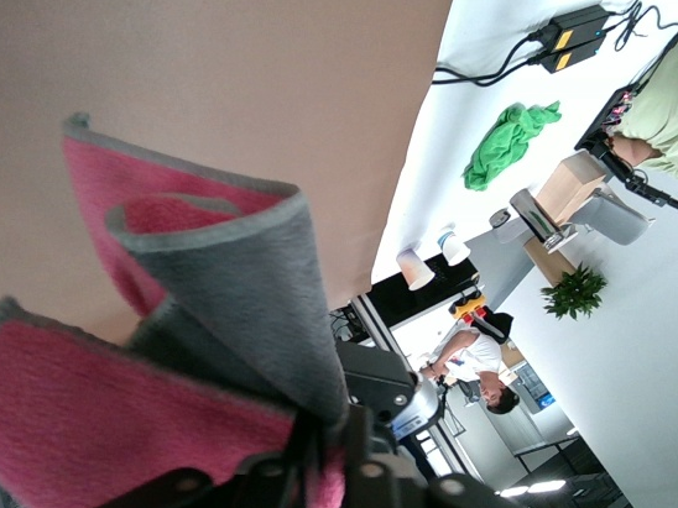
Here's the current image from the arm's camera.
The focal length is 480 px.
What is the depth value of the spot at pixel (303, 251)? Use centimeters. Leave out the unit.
14.2
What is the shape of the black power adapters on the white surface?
They are rectangular and box-like.
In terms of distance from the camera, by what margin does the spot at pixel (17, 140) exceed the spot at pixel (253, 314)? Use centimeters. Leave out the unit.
30.5
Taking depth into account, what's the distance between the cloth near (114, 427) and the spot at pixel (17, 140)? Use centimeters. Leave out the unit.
39.0
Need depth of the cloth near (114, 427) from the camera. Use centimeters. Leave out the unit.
16.5
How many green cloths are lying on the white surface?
One
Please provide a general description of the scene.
The photo shows an indoor workspace viewed at a strongly tilted angle, with a folded pink and grey cloth close to the camera at the gripper. Beyond it are a white surface holding a green cloth and black electrical equipment with cables, as well as a potted plant. A person in a white top is visible in the background.
